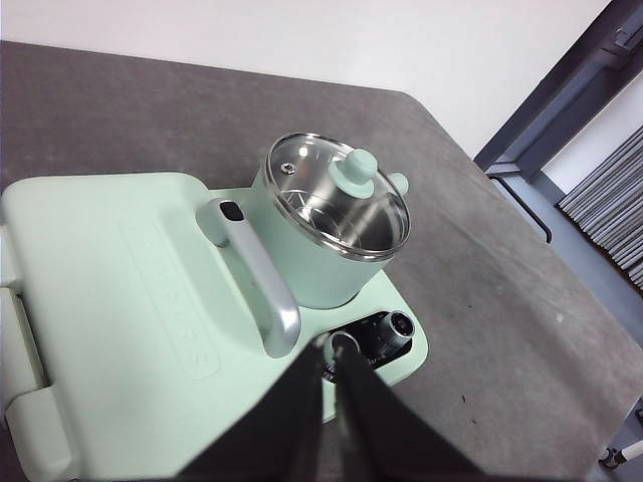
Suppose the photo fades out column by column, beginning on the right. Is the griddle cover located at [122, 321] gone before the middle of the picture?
no
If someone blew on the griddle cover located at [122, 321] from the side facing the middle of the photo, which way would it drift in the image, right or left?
left
